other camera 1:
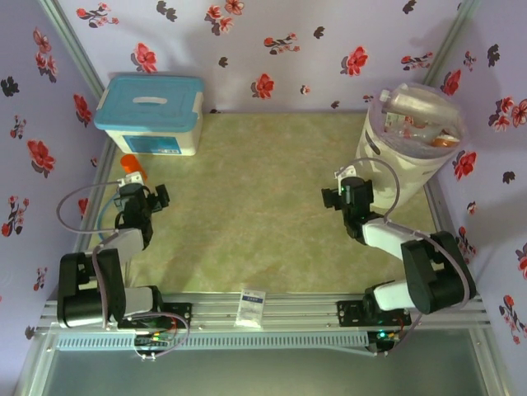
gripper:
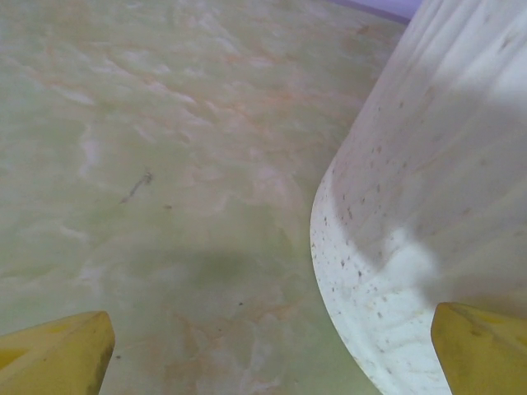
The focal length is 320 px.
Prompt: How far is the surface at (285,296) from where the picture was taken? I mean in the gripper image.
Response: approx. 181 millimetres

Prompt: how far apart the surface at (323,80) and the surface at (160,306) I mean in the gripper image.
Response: approx. 237 millimetres

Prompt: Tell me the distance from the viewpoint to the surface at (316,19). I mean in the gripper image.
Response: approx. 351 millimetres

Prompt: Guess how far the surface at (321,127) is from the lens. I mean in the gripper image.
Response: approx. 261 millimetres

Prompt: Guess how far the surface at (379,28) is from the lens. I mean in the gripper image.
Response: approx. 379 millimetres

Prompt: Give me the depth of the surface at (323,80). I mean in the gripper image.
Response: approx. 296 millimetres

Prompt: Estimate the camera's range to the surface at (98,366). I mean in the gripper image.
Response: approx. 87 millimetres

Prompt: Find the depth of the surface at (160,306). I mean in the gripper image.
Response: approx. 162 millimetres

